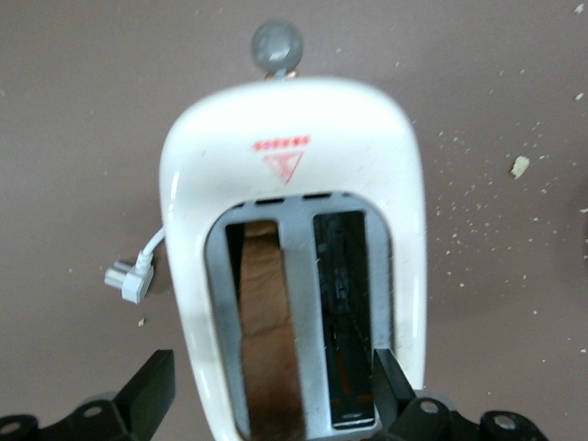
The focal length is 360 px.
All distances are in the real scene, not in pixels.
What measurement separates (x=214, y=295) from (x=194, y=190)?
53mm

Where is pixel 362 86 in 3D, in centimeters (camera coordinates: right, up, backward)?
(2.9, 6.2, -15.9)

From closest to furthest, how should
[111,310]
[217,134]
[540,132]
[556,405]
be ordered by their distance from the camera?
[217,134] < [540,132] < [111,310] < [556,405]

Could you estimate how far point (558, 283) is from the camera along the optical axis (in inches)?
14.11

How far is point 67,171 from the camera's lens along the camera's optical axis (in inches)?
12.20

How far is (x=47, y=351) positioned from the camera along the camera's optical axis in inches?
14.03

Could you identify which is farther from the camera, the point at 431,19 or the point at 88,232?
the point at 88,232

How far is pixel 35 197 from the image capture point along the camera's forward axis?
1.033 feet

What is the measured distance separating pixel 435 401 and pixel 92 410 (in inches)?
4.03

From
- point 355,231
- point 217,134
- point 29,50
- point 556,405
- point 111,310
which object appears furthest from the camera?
point 556,405

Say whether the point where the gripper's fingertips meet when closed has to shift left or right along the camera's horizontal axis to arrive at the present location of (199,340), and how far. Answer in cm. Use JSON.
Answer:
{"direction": "left", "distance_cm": 3.9}

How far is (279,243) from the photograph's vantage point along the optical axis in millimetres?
174

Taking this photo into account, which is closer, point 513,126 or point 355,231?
point 355,231

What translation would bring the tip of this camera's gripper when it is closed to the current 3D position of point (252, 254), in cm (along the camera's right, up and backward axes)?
(-1.1, 4.9, -0.2)

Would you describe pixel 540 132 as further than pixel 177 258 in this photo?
Yes

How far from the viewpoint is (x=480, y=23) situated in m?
0.291

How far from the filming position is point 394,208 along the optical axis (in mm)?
164

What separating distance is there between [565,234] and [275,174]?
0.332 metres

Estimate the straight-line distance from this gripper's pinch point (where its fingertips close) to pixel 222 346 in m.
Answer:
0.033

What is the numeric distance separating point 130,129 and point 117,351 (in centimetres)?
22.2

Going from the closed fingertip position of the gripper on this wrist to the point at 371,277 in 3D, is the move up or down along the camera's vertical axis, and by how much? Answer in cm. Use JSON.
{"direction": "up", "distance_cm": 3.7}

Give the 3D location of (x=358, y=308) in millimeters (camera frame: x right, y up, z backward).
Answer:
(33, -45, -194)

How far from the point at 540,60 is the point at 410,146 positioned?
0.234 meters

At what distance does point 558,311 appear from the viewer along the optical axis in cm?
36.8

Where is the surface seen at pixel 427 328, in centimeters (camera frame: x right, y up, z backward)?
(13.5, -10.8, -36.7)

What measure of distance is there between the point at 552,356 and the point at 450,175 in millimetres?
240

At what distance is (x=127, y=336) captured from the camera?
1.166ft
